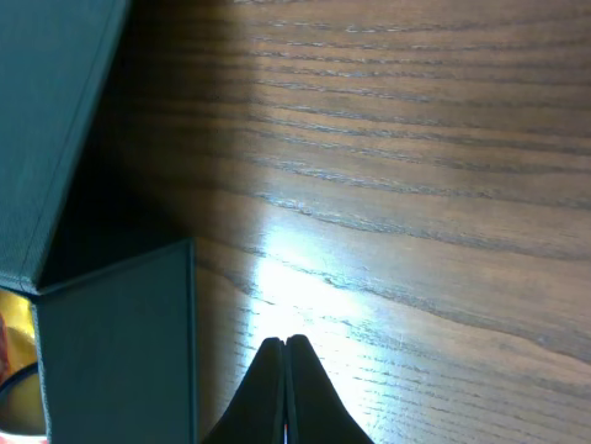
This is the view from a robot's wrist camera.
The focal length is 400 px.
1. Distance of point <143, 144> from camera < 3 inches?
no
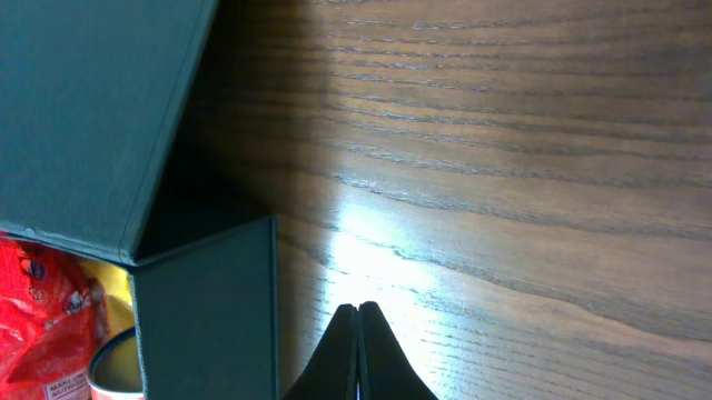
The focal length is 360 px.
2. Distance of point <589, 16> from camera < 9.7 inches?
yes
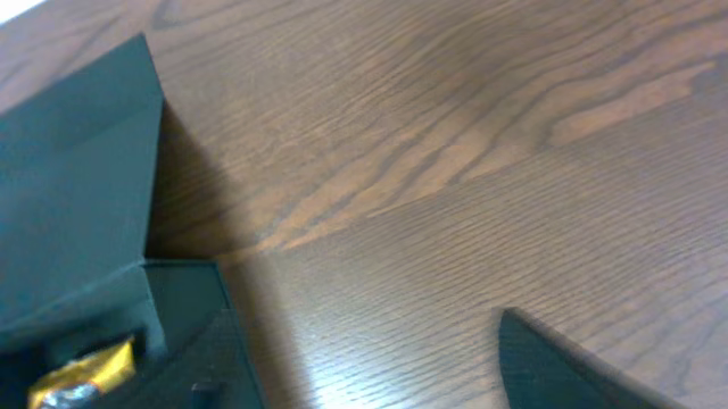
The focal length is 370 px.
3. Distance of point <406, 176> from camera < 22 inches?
yes
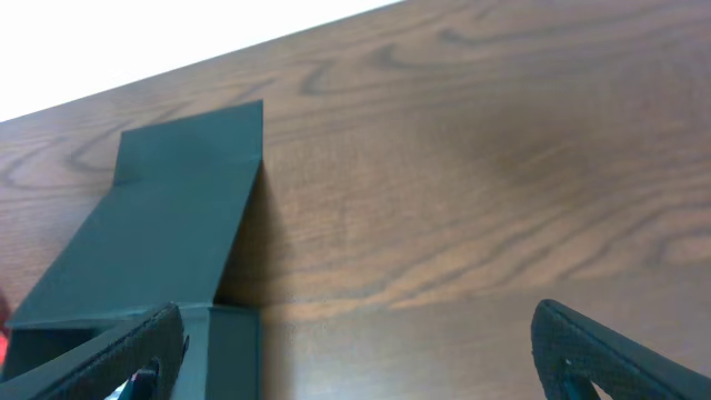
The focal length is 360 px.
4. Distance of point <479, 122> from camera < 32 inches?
yes
